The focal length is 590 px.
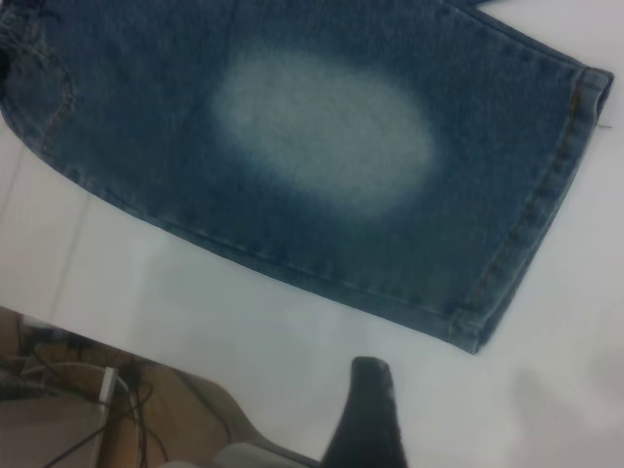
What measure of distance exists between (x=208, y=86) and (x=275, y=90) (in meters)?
0.06

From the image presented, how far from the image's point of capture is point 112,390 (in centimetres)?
136.8

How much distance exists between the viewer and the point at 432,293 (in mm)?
386

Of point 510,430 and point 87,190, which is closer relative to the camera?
point 510,430

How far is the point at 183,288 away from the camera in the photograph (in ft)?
1.48

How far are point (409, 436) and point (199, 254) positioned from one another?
0.20 metres

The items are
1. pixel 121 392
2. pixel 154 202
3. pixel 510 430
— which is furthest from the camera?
pixel 121 392

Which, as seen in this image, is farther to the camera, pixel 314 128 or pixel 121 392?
pixel 121 392

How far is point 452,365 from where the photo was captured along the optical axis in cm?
37.6

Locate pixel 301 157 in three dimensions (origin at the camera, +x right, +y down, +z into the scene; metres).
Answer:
(-0.004, -0.060, 0.436)

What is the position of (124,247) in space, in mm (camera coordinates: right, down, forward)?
(-146, 6, 476)

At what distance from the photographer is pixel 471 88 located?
15.72 inches

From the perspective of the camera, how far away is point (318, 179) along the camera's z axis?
42.8 cm

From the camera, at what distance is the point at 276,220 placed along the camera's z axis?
1.421 ft

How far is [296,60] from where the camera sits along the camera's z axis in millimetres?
444

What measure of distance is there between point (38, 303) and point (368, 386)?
45.0 cm

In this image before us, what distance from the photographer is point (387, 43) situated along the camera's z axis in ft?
1.38

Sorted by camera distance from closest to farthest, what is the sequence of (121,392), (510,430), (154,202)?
(510,430) < (154,202) < (121,392)

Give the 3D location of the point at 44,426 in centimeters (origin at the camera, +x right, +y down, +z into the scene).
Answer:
(-48.4, 34.6, 110.4)

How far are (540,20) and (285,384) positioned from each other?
0.977ft

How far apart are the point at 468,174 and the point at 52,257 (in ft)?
1.12
